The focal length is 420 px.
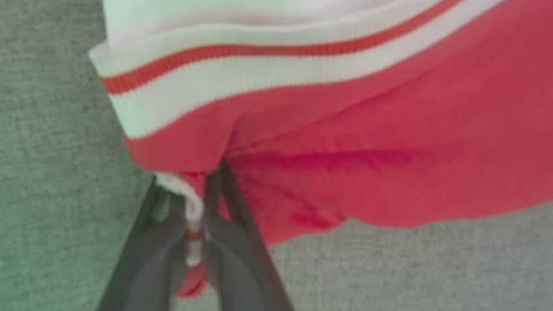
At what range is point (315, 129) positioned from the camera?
103 millimetres

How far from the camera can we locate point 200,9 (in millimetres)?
83

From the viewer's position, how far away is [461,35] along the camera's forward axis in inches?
4.20

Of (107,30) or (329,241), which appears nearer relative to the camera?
(107,30)

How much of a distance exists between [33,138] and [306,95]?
0.206 ft

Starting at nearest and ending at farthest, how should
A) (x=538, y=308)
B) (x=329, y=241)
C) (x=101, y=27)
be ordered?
(x=101, y=27), (x=329, y=241), (x=538, y=308)

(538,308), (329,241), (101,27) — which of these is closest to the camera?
(101,27)

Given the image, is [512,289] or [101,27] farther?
[512,289]

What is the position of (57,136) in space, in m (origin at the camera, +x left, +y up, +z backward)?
(0.050, 0.004, -0.089)

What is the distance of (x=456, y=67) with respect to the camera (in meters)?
0.110

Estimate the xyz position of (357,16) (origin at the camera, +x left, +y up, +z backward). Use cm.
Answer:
(-1.8, 3.1, -9.5)

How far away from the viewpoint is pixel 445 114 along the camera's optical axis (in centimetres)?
11.4

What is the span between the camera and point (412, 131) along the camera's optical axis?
0.372 ft

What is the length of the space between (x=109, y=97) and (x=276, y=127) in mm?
39

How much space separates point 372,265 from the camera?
13.5cm

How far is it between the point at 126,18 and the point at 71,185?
0.042 metres

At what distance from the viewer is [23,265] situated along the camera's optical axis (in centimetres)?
9.8

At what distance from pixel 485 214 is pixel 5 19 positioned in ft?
0.457

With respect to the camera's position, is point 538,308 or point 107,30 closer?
point 107,30

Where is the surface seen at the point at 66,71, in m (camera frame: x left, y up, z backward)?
(0.046, 0.018, -0.085)

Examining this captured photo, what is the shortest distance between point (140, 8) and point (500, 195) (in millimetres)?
114

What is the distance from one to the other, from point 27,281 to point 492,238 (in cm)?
13.6

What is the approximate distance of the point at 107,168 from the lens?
0.096 metres
